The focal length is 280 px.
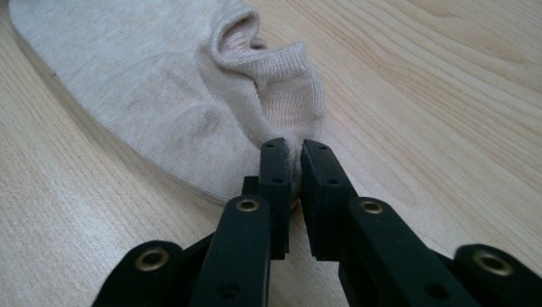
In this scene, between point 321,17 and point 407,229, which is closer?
point 407,229

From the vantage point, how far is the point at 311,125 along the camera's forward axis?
11.0 cm

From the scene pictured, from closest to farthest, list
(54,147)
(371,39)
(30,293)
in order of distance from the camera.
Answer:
(30,293), (54,147), (371,39)

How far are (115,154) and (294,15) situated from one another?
0.403ft

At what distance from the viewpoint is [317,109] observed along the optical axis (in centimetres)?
11.3

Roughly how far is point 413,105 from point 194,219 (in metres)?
0.12

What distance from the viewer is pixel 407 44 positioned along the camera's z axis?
0.16 metres

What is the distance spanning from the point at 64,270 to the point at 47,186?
3.4 cm

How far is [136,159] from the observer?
0.10 metres

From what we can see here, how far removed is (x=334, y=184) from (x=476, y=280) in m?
0.03

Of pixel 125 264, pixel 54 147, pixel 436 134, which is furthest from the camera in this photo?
pixel 436 134

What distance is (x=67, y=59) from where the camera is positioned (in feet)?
0.39

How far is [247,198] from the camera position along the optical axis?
0.07 meters

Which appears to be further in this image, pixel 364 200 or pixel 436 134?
pixel 436 134

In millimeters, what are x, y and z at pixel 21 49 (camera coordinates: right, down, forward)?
(-112, -47, 124)

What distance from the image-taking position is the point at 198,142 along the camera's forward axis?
10.0 centimetres

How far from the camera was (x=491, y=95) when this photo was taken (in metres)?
0.15

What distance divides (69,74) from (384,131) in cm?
14.0

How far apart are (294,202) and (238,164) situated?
2.4 centimetres

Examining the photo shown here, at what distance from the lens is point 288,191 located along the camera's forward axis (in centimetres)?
7.6

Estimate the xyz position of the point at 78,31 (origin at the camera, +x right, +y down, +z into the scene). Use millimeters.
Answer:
(-90, -57, 129)

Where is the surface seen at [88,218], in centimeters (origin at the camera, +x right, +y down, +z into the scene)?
(-6.8, 2.4, 10.3)

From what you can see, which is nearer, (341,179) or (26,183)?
(341,179)
